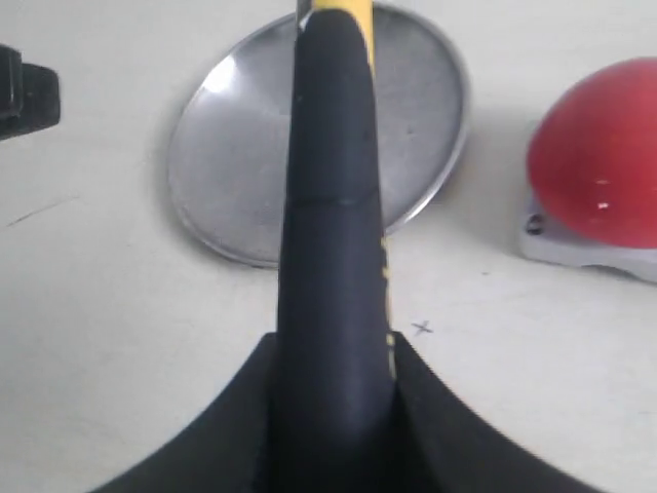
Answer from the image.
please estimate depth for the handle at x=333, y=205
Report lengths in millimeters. 87 mm
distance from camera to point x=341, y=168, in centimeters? 9.1 cm
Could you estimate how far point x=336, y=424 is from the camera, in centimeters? 7.6 cm
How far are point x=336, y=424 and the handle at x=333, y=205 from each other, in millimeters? 35 mm
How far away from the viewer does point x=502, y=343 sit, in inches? 10.0 in
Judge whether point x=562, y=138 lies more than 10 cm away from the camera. Yep
